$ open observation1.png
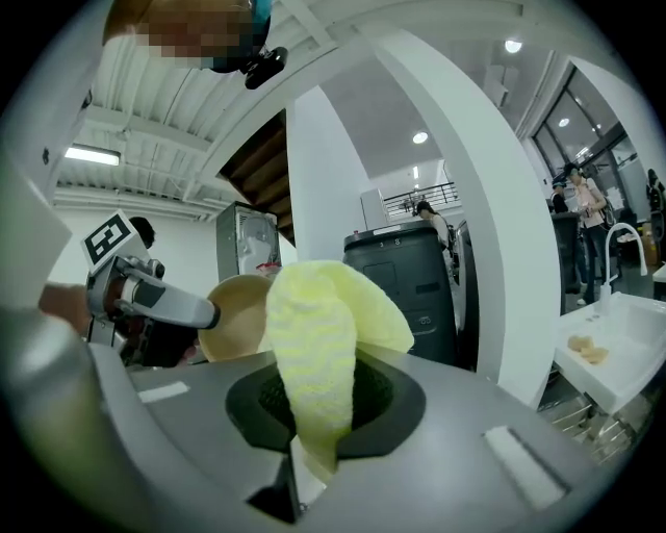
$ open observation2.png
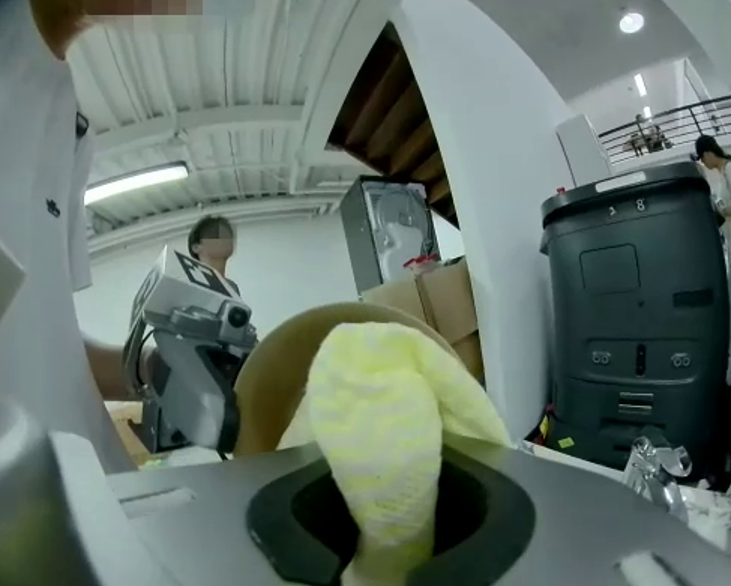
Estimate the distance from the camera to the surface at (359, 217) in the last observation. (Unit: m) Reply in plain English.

From the lens, the surface at (359, 217) in the last observation is about 1.7 metres away.

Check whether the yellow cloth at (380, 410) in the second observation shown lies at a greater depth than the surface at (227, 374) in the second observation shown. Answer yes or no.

no

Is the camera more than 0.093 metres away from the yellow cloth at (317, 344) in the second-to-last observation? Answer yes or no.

no

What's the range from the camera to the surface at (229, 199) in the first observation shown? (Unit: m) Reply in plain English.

Seen from the camera, the surface at (229, 199) in the first observation shown lies at a depth of 2.4 metres.

